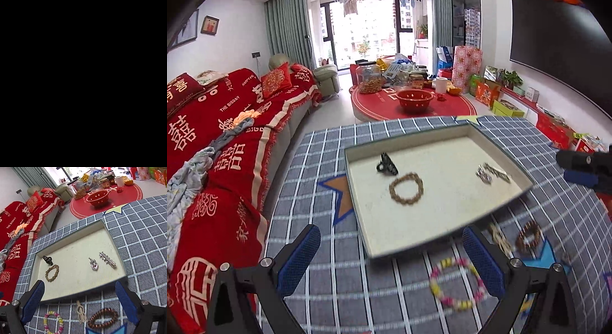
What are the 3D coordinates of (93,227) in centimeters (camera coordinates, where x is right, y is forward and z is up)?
(3.3, 33.8, 7.7)

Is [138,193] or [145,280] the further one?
[138,193]

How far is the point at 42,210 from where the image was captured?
5.081 ft

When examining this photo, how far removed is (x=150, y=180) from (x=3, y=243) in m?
3.086

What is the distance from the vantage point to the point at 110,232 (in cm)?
31.5

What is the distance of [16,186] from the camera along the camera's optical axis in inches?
82.88

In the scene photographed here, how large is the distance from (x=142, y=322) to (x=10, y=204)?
2465 millimetres

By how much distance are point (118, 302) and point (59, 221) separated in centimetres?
200.2

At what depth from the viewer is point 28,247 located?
1041 mm

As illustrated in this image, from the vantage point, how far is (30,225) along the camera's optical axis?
49.60 inches

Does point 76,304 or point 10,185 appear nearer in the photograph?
point 76,304

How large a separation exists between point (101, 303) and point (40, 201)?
218.2 cm

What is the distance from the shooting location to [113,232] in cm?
30.9

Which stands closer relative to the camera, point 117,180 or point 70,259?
point 70,259

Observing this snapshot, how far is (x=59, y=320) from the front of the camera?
20.3 centimetres

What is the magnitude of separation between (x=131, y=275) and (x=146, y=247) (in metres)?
0.085

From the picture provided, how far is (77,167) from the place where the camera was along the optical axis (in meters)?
3.341

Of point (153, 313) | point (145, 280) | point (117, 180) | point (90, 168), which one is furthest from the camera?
point (90, 168)

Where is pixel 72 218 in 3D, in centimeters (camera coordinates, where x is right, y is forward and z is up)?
(-19.6, 178.3, 57.6)

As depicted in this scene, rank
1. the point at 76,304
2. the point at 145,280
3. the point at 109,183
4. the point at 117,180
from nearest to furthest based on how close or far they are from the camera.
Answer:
the point at 145,280
the point at 76,304
the point at 117,180
the point at 109,183

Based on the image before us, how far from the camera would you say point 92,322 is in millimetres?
168

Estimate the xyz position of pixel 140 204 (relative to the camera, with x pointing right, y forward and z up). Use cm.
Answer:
(22.1, 33.0, 17.8)

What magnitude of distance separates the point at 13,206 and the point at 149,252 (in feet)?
7.813
